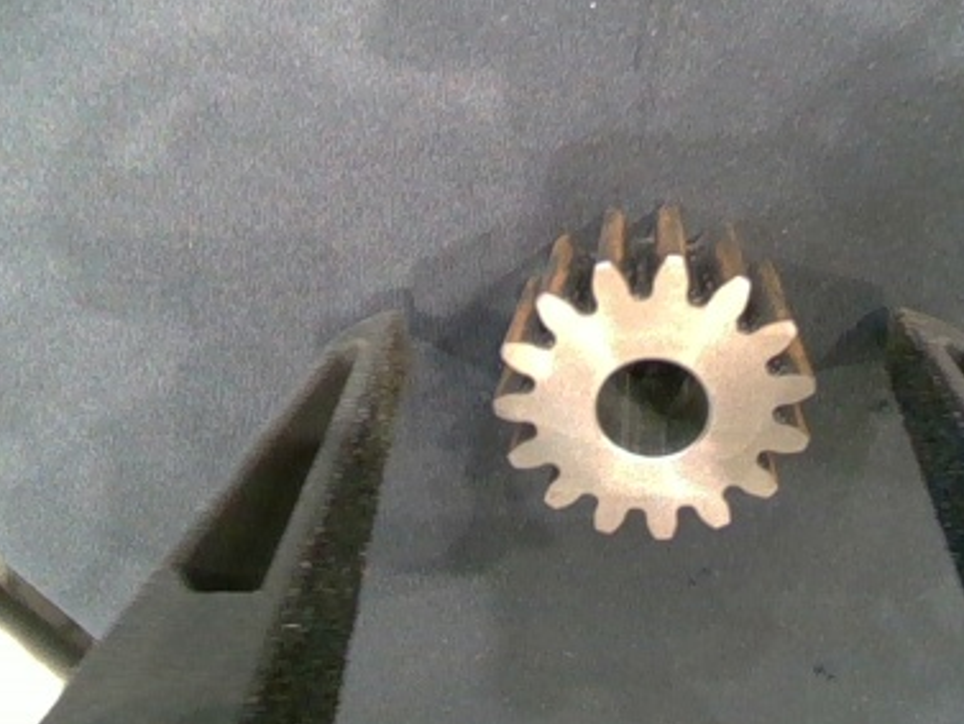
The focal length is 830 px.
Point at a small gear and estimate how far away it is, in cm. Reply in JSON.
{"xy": [668, 438], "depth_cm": 11.4}
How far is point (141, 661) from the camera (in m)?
0.070
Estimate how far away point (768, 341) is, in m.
0.101
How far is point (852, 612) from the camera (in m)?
0.154
